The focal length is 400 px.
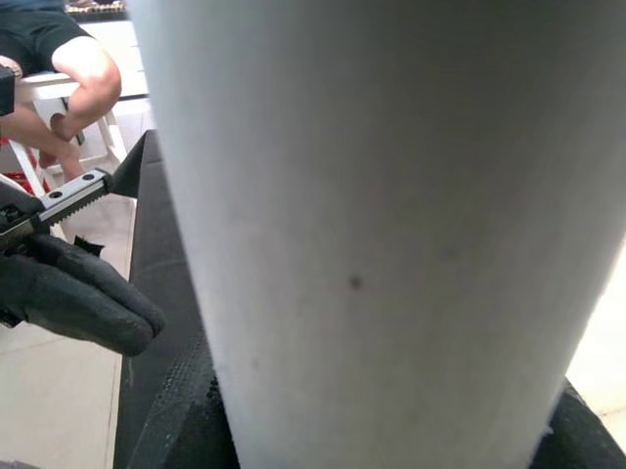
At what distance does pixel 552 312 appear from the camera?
0.05 meters

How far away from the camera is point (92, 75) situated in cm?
104.0

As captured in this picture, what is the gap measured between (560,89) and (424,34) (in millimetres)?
14

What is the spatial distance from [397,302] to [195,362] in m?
0.04

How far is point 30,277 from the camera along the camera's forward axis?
16.9cm

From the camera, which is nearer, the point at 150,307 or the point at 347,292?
the point at 347,292

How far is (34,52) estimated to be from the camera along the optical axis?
101.3 centimetres

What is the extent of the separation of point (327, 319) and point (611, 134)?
0.04 meters

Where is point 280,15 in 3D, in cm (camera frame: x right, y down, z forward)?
(-0.3, -1.9, 3.5)

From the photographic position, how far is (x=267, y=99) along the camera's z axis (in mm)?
38

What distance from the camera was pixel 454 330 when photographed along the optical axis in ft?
0.15

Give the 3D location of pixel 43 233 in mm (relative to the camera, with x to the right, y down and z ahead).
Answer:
(-129, 2, 189)

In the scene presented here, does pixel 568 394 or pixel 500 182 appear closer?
pixel 500 182

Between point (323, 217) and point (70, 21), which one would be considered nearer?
point (323, 217)

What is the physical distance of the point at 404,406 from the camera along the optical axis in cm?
5.3

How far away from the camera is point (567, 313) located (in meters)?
0.05
